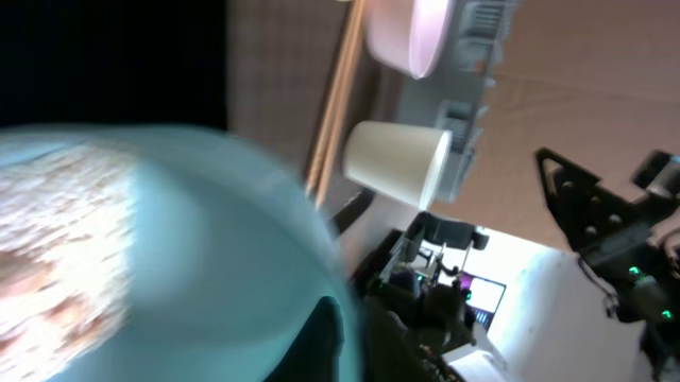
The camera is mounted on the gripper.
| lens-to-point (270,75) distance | 8 inches |
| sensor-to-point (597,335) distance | 106 inches |
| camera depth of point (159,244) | 5 inches |
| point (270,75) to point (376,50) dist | 5 inches |
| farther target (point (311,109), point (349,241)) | Point (349,241) |
